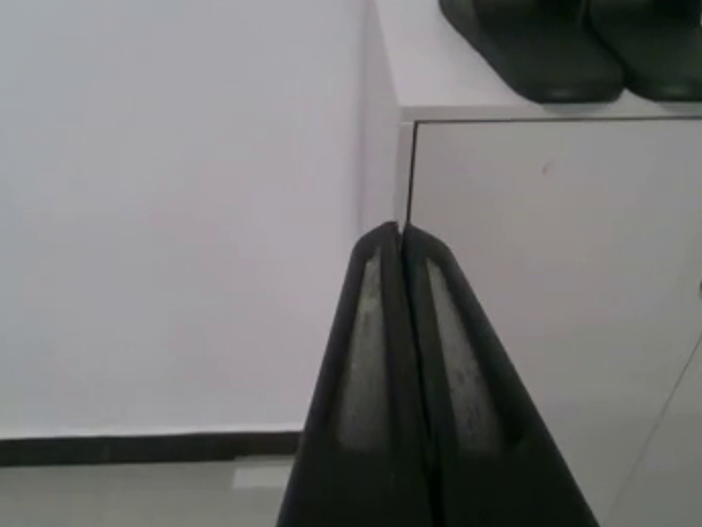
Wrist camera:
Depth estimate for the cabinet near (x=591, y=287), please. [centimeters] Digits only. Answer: 51.5
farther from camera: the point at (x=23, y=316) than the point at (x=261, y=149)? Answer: yes
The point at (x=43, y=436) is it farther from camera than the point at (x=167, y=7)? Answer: yes
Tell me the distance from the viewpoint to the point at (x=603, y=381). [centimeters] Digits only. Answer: 59.4
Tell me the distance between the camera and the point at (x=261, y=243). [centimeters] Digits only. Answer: 83.1
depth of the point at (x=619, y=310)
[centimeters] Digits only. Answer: 53.3
